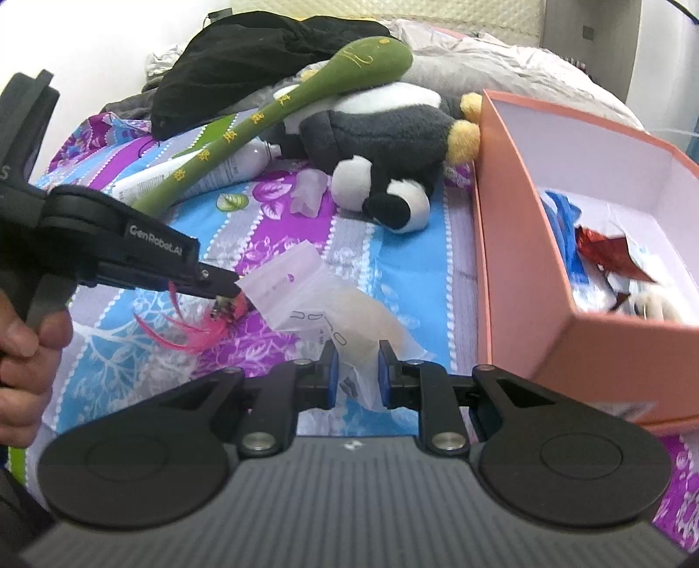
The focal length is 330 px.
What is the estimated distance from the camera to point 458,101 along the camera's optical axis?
36.2 cm

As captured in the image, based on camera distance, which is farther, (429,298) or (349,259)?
(349,259)

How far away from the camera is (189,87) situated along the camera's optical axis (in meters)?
0.501

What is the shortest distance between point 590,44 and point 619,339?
2.294 m

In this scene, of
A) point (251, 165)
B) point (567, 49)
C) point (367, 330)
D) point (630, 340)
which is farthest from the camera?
point (567, 49)

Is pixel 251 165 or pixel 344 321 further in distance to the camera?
pixel 251 165

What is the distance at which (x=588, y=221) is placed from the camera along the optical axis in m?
0.317

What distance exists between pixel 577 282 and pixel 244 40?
669 mm

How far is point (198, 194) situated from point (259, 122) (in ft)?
0.395

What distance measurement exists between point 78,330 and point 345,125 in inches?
13.92

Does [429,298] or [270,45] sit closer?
[429,298]

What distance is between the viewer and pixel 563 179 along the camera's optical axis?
355mm

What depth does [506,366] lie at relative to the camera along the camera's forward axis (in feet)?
0.468

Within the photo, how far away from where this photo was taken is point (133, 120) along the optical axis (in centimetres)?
59.6

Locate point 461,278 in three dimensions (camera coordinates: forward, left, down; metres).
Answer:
(0.260, -0.088, 0.006)

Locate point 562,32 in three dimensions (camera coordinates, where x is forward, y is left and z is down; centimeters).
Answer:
(123.9, -123.4, -142.2)

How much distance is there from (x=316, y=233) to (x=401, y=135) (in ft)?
0.427

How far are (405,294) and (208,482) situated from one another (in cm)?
21.4

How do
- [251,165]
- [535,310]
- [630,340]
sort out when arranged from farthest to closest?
[251,165], [535,310], [630,340]

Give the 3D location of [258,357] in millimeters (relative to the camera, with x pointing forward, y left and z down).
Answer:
(210, 67, 59)

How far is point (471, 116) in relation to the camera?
0.347 m

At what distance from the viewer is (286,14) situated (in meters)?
1.403

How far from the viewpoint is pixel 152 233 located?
12.4 centimetres
